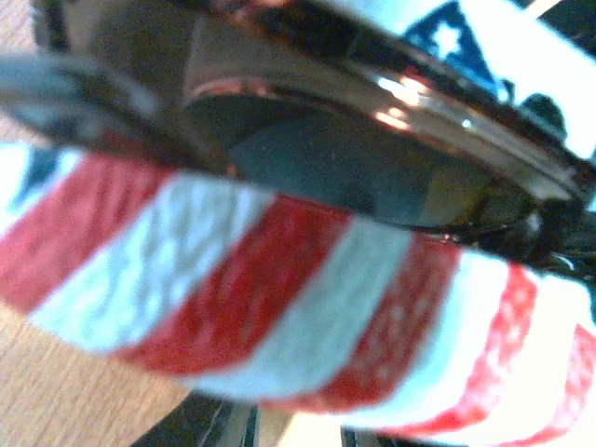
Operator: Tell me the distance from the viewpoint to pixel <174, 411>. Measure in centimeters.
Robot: It's roughly 5.8 cm from the lens.
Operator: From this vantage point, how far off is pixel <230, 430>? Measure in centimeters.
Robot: Pixel <230, 430> sits about 6.7 cm away.
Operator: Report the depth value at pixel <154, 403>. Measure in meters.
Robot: It's about 0.094 m away.
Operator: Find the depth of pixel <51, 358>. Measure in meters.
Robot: Somewhere near 0.090 m.
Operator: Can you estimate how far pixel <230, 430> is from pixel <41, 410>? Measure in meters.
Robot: Around 0.056 m, point to point.
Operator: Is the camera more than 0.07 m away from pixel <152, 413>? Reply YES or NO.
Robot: YES
